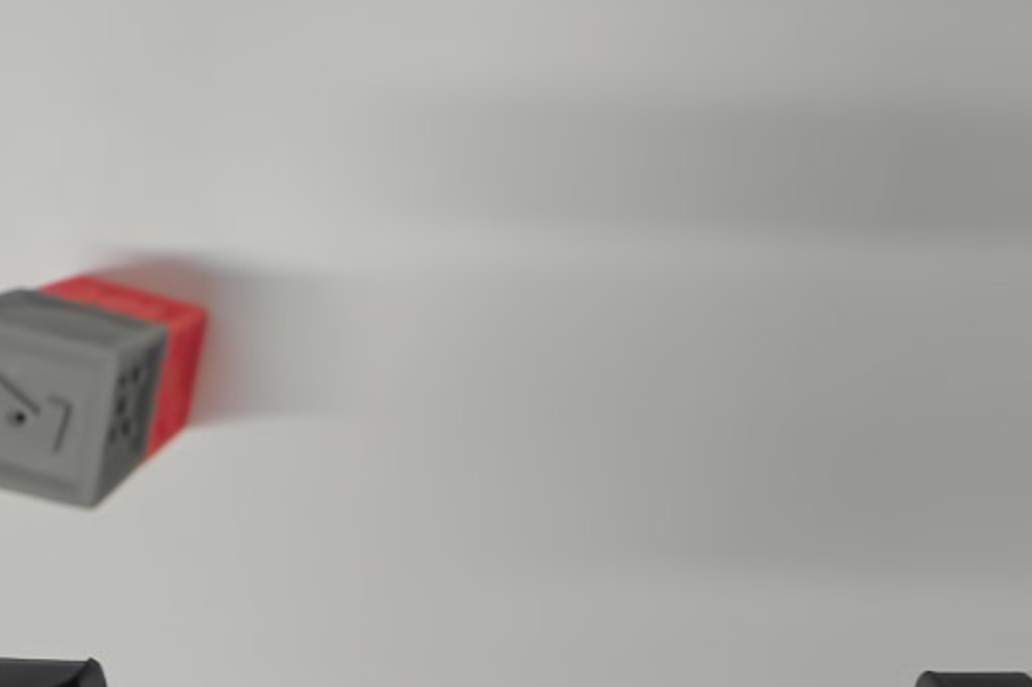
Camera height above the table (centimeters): 42.7
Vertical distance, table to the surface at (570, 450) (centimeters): 0.0
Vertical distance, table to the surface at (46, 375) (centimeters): 10.4
